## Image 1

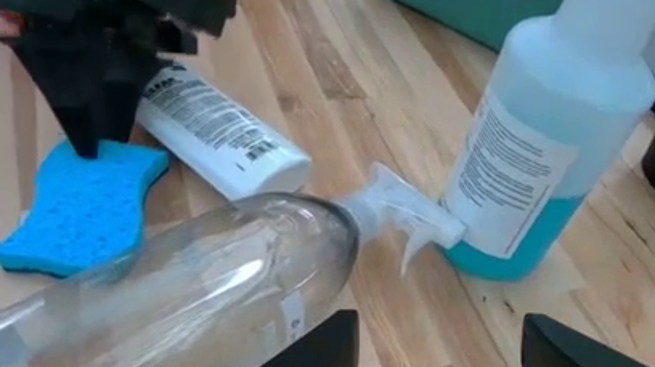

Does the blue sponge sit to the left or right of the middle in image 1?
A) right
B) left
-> B)
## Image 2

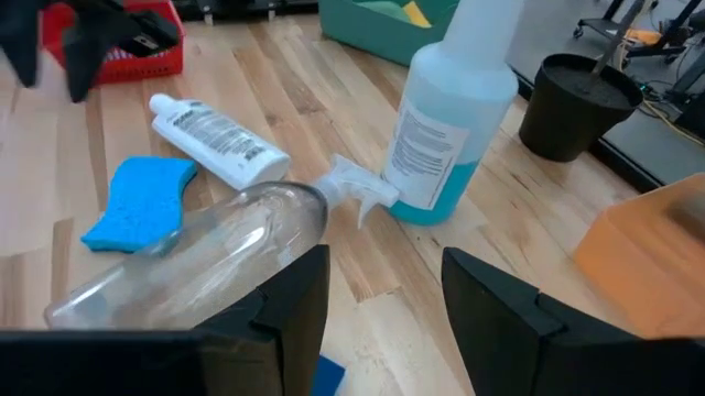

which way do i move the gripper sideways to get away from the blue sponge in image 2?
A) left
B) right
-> B)
